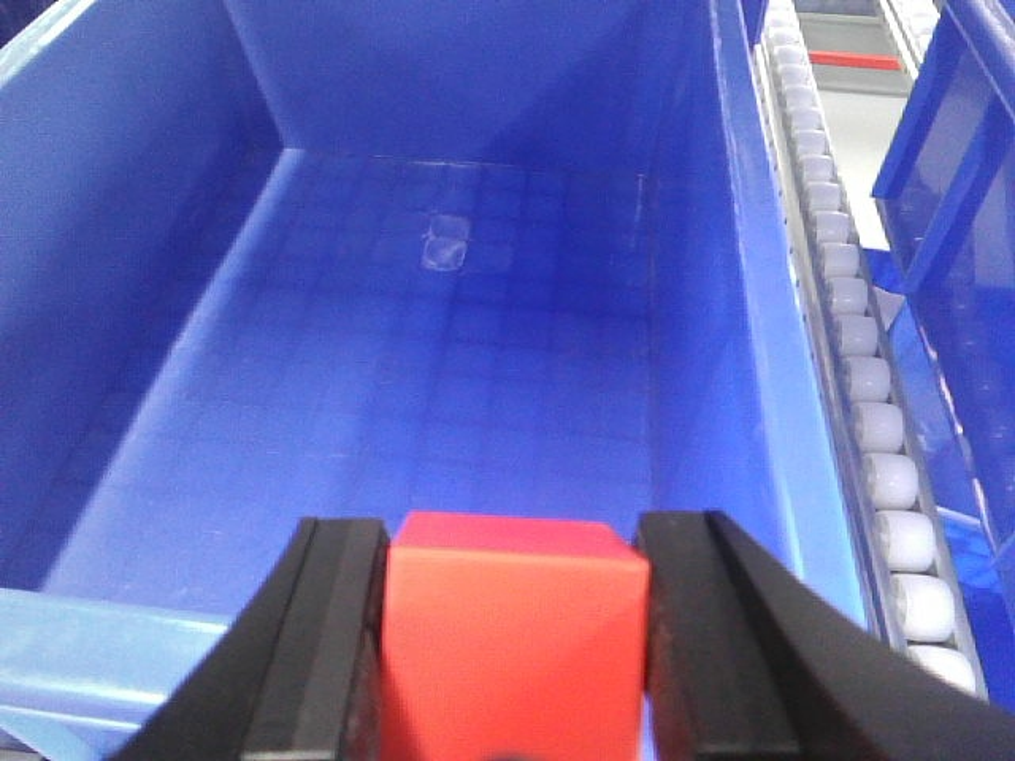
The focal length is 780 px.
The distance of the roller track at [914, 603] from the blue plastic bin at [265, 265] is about 43.2 centimetres.
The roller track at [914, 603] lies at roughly 38.7 centimetres from the camera.
